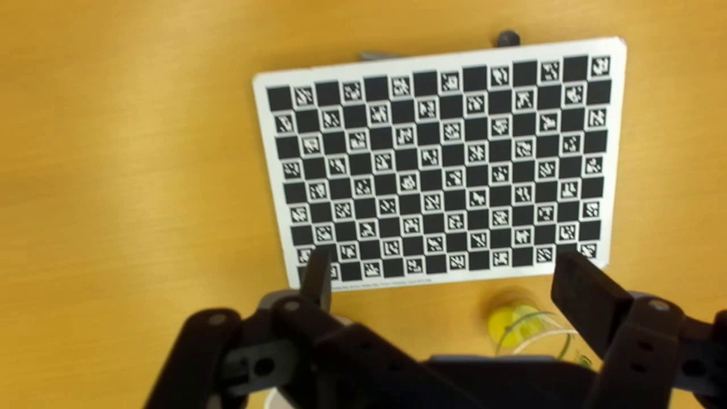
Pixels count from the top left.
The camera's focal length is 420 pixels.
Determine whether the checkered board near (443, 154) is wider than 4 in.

Yes

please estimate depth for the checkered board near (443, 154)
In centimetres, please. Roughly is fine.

About 36 cm

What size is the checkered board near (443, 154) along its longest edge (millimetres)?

About 299 mm

